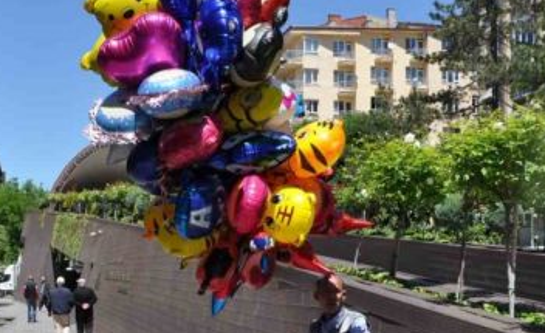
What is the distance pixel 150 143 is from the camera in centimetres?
602

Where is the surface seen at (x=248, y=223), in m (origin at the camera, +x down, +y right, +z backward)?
(0.34, -0.14, -5.80)

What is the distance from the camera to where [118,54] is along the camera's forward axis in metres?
5.81

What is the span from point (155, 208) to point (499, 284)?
1791cm

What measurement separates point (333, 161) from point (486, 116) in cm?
1155

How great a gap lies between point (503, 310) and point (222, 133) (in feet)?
41.3

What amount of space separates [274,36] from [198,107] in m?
0.63

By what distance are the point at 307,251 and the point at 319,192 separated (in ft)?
1.24

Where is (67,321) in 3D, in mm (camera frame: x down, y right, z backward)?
(3996, -5295, -25404)

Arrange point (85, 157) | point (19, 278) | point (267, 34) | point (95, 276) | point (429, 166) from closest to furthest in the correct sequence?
1. point (267, 34)
2. point (429, 166)
3. point (95, 276)
4. point (85, 157)
5. point (19, 278)

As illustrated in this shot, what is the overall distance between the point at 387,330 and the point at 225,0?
9.36 feet

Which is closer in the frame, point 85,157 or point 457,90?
point 457,90

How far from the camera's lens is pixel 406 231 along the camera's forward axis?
1267 inches

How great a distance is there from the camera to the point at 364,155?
2606 centimetres

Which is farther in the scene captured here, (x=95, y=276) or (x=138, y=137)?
(x=95, y=276)

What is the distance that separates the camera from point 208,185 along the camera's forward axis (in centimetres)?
588

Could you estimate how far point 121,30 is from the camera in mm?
6039

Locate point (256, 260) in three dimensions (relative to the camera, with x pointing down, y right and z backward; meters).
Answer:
(0.57, -0.10, -5.96)

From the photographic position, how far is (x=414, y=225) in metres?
32.8

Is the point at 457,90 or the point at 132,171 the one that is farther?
the point at 457,90

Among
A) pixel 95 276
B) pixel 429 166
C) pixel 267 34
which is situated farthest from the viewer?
pixel 95 276

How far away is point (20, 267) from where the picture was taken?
2822 inches

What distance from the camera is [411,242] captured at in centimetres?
2789
